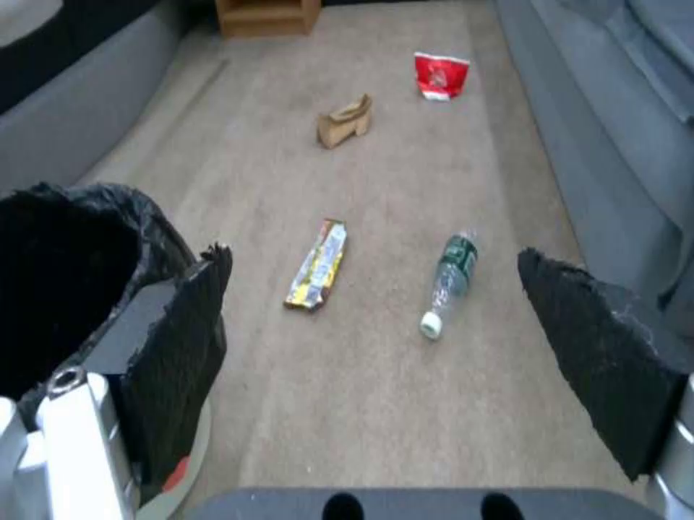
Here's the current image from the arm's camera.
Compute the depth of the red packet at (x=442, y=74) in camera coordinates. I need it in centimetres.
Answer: 105.7 cm.
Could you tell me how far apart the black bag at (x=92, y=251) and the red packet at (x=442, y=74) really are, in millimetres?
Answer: 956 mm.
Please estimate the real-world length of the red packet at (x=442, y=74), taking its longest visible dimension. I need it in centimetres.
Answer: 14.1 cm.
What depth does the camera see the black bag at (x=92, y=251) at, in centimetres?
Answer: 44.1 cm.
